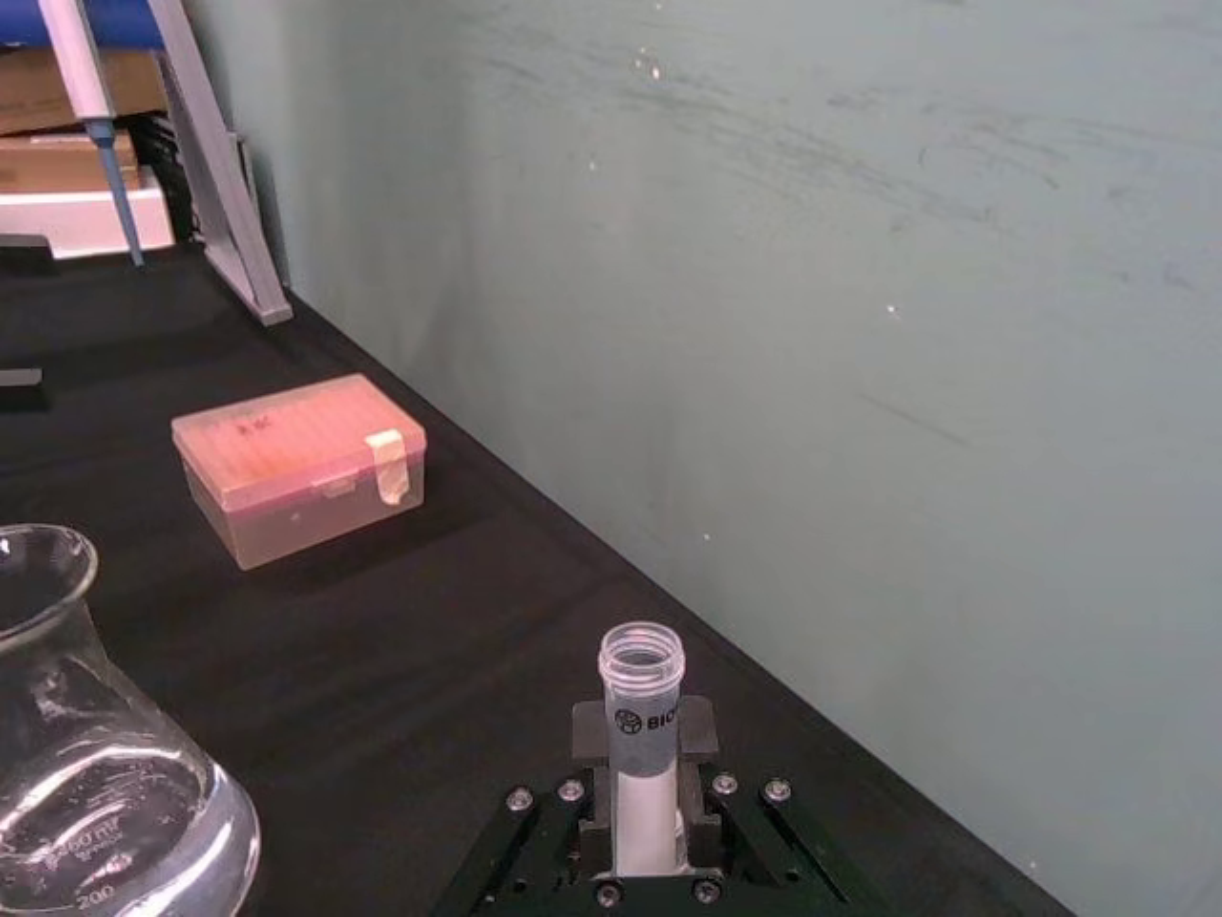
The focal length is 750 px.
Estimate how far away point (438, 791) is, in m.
0.312
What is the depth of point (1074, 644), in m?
0.621
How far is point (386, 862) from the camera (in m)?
0.285
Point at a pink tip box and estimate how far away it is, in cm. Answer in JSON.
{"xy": [291, 469], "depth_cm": 39.3}
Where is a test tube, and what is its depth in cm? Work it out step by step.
Position in the image: (642, 654)
Opposite edges: (610, 749), (676, 749)
Apparent span = 676 - 610 = 66 px
Physical span: about 1.3 cm
Depth = focal length * physical span / apparent span = 750 * 1.3 / 66 = 14.8 cm
